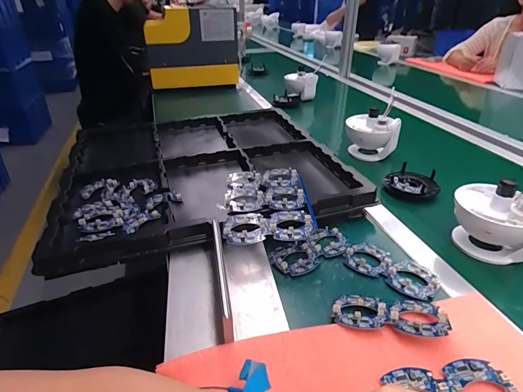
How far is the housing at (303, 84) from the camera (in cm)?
122.5
